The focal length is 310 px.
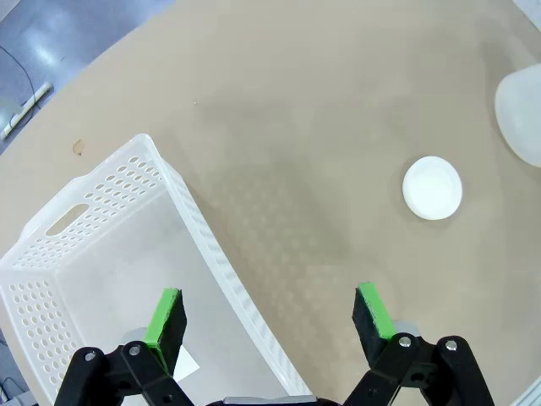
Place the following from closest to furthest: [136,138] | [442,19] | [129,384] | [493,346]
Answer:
[129,384], [136,138], [493,346], [442,19]

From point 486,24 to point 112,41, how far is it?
155.0cm

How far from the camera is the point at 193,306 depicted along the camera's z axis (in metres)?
0.25

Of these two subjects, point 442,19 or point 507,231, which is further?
point 442,19

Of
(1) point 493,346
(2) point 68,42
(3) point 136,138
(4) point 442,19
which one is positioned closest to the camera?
(3) point 136,138

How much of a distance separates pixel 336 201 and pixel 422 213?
0.244 feet

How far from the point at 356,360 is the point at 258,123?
225mm

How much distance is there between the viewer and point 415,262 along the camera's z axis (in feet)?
0.78

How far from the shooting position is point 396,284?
0.776 feet

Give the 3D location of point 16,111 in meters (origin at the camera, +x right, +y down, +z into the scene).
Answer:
(-1.484, -0.571, 1.282)

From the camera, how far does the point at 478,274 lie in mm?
228

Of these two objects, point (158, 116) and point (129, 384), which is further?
point (158, 116)

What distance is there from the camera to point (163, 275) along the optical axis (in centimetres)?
25.8

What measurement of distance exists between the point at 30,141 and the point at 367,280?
1.362ft

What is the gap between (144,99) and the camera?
0.28 meters

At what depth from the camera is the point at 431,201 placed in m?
0.23

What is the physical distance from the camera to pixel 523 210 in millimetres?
228

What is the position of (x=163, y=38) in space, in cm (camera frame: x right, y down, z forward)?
(-11.9, -19.1, 29.3)

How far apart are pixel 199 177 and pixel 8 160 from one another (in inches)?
11.67

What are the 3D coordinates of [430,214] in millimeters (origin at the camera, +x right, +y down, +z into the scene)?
(135, 5, 232)

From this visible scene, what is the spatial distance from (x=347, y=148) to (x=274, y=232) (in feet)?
0.31

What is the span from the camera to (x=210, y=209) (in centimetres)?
26.1

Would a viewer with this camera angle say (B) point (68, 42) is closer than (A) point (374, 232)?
No
